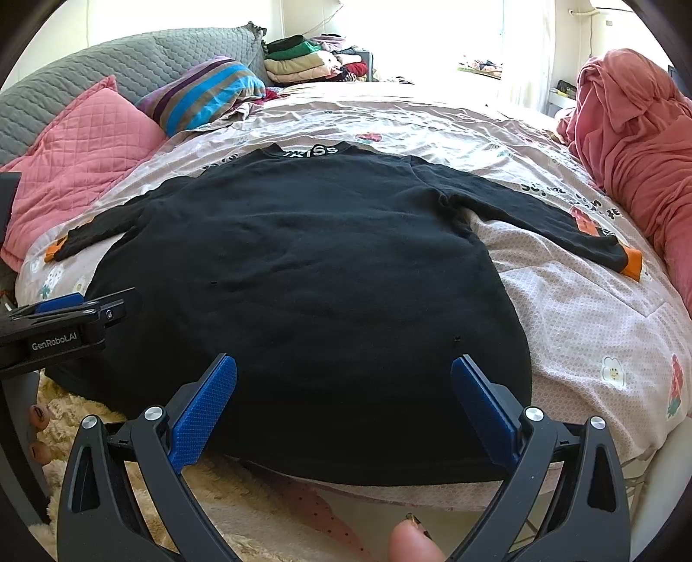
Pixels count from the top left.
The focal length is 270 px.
Q1. How far into the scene is pixel (381,274), counting from the camera (cm)?
A1. 21 centimeters

Q2. Estimate the distance between the camera and the black sweater at pixel (302,268). Give it in cm.
A2. 22 centimeters

Q3. Which of pixel (292,365) and pixel (351,274) is at the greater distance from the camera?
A3. pixel (351,274)

Q4. What's the straight distance from pixel (381,274) over to pixel (476,392) (cm)?
A4. 13 centimeters

Q5. What's the distance to pixel (519,312) from the camera position (cm)?
A5. 17 centimeters

